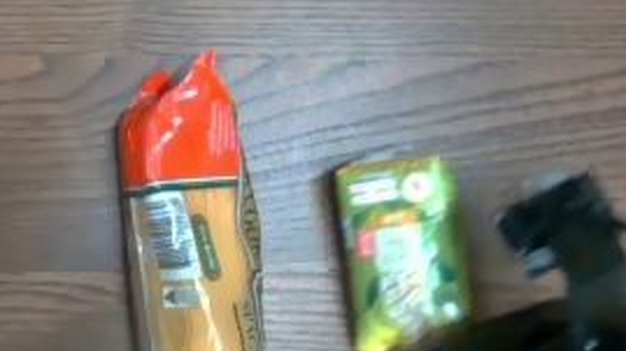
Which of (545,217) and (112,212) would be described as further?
(112,212)

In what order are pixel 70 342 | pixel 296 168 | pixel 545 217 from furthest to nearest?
pixel 296 168
pixel 70 342
pixel 545 217

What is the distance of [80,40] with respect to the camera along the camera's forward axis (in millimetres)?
417

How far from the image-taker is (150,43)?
1.398 feet

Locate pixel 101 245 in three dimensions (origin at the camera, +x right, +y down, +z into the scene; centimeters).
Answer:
(-11.9, 3.9, 41.2)

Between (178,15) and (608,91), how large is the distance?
0.264 m

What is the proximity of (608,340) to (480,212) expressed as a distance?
0.132 meters

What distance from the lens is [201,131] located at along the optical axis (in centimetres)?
37.2

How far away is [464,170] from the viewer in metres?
0.465

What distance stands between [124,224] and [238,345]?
0.290ft

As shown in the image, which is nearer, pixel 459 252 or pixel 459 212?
pixel 459 252

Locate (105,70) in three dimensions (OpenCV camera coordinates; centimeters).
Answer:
(-11.9, -6.0, 41.9)

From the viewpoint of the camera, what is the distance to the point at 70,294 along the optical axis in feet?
1.332

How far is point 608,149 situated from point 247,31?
0.750 feet

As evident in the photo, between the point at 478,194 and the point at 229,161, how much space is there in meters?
0.163

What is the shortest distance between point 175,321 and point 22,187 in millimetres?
119

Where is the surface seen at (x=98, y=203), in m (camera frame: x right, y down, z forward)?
(-0.121, 0.016, 0.413)

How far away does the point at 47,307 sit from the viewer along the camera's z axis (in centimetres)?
40.2

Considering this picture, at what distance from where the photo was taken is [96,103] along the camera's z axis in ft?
1.366

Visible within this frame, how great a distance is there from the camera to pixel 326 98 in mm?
449

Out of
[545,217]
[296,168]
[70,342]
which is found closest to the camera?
[545,217]

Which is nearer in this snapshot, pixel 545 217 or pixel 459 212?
pixel 545 217

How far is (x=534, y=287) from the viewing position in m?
0.471
